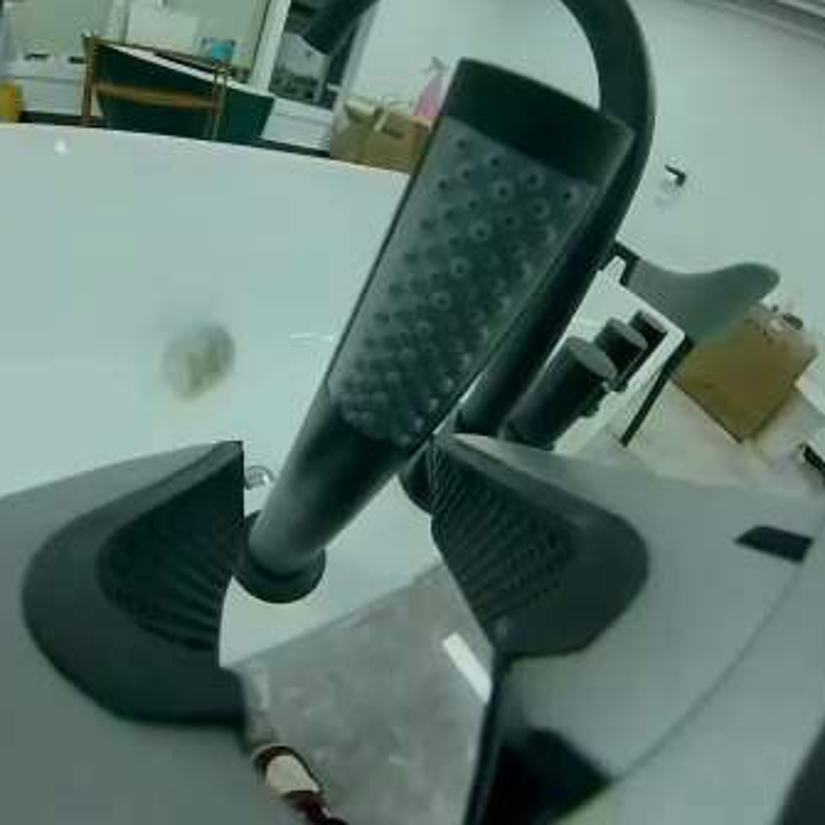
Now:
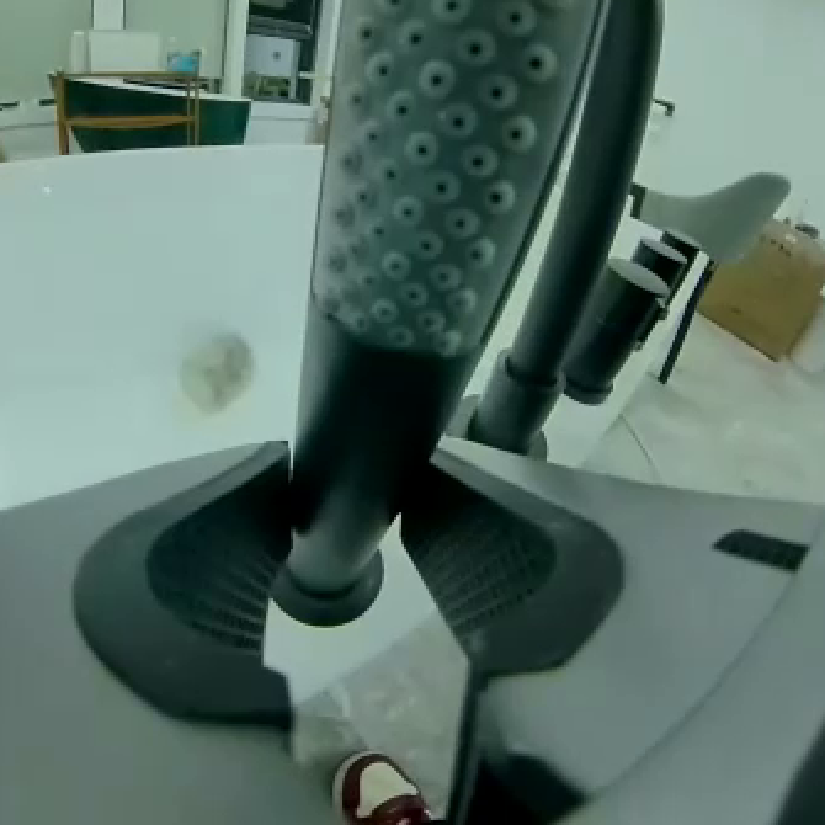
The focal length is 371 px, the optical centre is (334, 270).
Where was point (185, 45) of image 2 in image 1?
[222, 32]
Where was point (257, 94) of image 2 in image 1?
[282, 91]
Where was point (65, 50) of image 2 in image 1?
[103, 15]
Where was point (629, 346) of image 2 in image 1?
[573, 416]
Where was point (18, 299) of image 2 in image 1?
[21, 258]
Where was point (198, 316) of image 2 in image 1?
[190, 304]
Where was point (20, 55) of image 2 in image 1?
[58, 11]
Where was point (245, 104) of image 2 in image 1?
[269, 99]
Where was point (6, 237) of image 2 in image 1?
[19, 197]
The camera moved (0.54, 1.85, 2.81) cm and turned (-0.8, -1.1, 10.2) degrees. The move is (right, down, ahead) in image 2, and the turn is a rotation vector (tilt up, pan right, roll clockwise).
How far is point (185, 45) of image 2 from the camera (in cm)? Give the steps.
In image 1: (222, 32)
Lens distortion: too large to triangulate
Depth by eye ≈ 245.8 cm
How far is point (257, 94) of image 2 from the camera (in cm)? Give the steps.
In image 1: (282, 91)
Lens distortion: too large to triangulate
Depth by eye ≈ 299.3 cm
